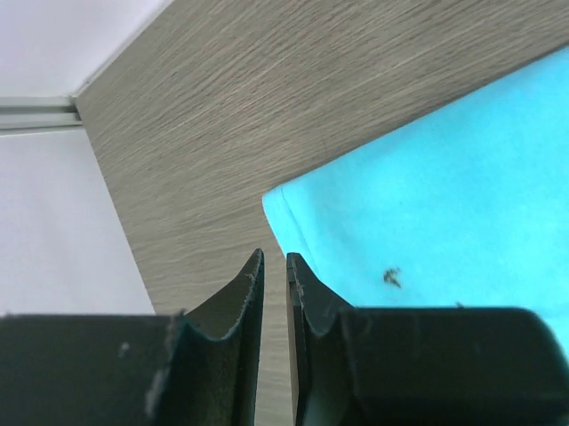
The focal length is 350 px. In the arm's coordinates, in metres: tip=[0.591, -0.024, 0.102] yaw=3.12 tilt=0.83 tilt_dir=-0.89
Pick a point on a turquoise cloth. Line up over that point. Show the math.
Turquoise cloth: pixel (453, 200)
Spot straight below the gripper: (355, 214)
Error right in the image ≈ 0.054 m
Error up in the image ≈ 0.016 m
Image right, in the arm's axes = (cos(yaw), sin(yaw)) = (cos(3.12), sin(3.12)) = (-1.000, 0.022)
Image up, in the arm's axes = (-sin(yaw), cos(yaw)) = (-0.022, -1.000)
Move = error right × image right + error up × image up = 0.054 × (-1.000, 0.022) + 0.016 × (-0.022, -1.000) = (-0.054, -0.015) m
Goal = tip + move = (0.591, -0.024) + (-0.054, -0.015) = (0.537, -0.039) m
Distance to move = √((-0.054)² + (-0.015)²) = 0.056 m
Lined up before moving (within 0.02 m)? 0.056 ≥ 0.02, so no
